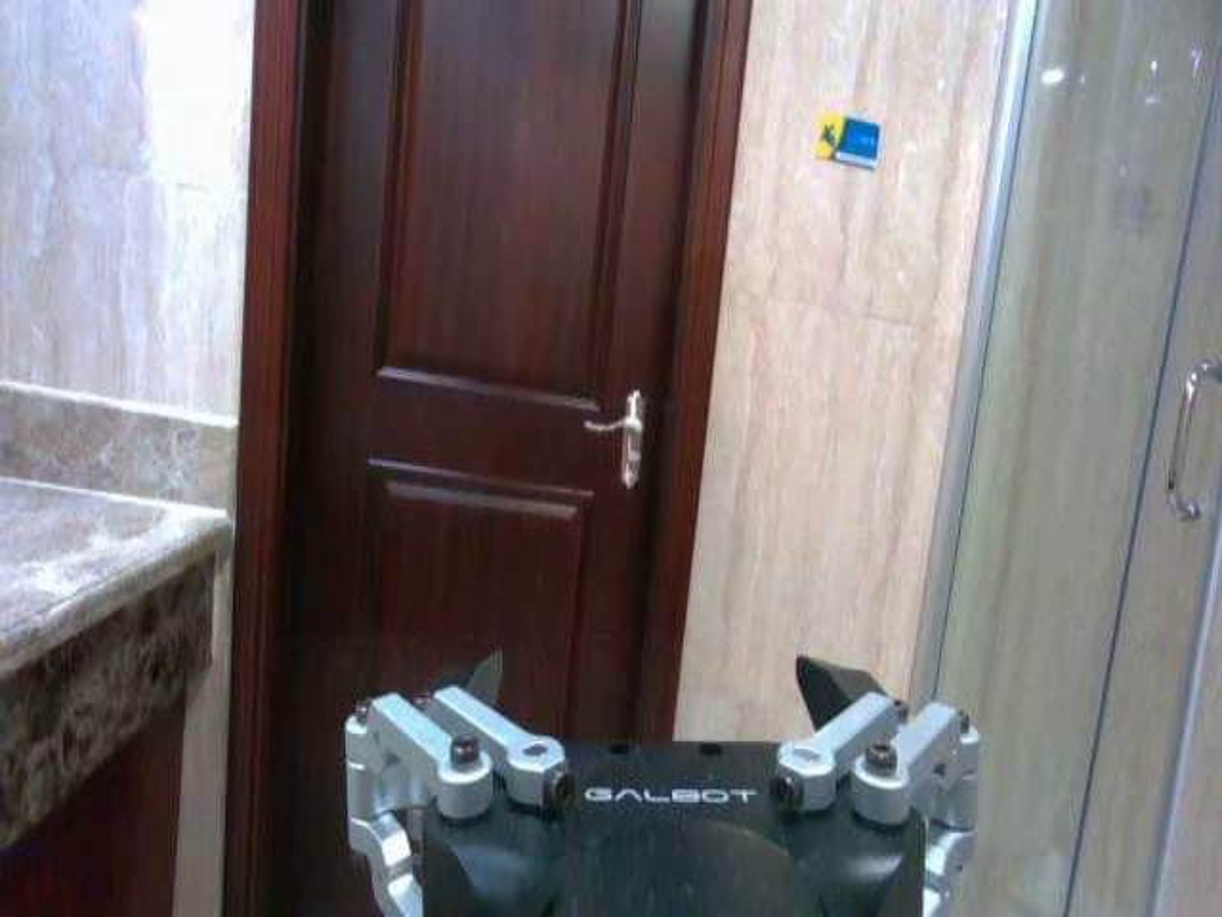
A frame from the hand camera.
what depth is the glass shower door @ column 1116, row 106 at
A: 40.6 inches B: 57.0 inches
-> A
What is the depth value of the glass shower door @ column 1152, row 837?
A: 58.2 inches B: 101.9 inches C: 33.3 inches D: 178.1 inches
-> C
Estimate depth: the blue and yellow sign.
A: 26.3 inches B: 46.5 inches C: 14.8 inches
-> B
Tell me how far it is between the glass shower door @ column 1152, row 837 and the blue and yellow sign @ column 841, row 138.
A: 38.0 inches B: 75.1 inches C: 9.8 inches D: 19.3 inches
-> A
